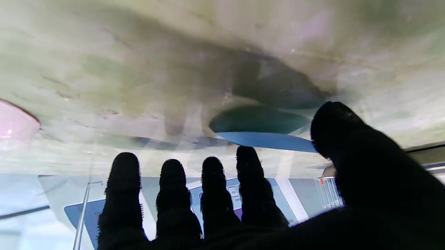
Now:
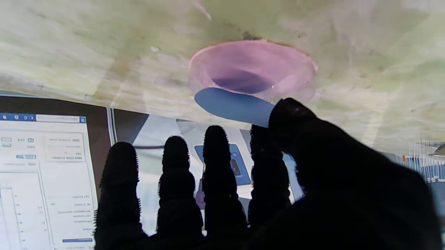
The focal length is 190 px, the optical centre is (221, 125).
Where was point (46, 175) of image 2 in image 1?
out of view
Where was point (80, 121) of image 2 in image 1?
out of view
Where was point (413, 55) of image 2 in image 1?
[41, 54]
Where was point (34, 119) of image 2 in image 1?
out of view
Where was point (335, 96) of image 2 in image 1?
[110, 128]
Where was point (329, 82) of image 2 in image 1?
[52, 110]
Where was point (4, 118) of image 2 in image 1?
out of view
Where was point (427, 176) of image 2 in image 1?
hidden
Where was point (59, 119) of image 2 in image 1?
out of view
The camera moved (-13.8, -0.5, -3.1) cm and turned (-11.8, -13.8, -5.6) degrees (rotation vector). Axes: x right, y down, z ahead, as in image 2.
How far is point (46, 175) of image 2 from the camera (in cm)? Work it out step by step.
Same point in image 1: out of view, so can't triangulate
Depth by eye ≈ 33.9 cm
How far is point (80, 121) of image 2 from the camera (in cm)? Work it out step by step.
Same point in image 1: out of view, so can't triangulate
Depth by eye ≈ 36.9 cm
